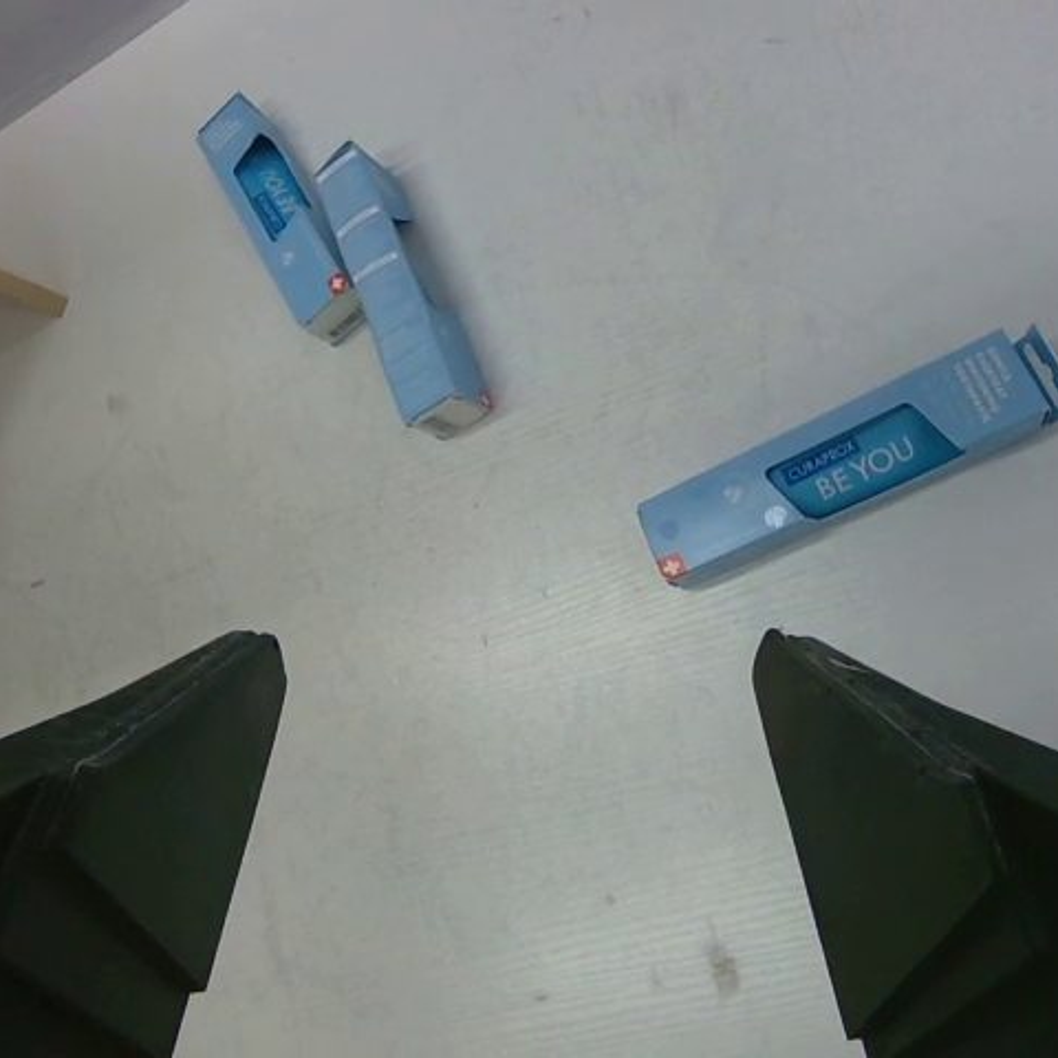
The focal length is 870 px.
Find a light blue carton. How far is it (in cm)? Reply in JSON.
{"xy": [992, 391], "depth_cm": 32.2}
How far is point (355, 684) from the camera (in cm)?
45.6
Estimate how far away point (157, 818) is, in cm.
10.3
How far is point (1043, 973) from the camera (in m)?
0.069
